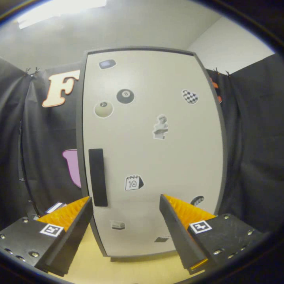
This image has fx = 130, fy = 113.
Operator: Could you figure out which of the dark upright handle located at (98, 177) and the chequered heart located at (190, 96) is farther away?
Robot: chequered heart
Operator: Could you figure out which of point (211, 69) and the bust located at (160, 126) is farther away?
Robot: point (211, 69)
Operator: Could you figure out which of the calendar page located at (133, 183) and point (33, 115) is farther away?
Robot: point (33, 115)
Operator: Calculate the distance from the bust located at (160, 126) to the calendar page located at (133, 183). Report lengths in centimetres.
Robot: 15.4
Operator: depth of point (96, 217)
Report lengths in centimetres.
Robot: 25.7
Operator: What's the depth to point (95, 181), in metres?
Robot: 0.248
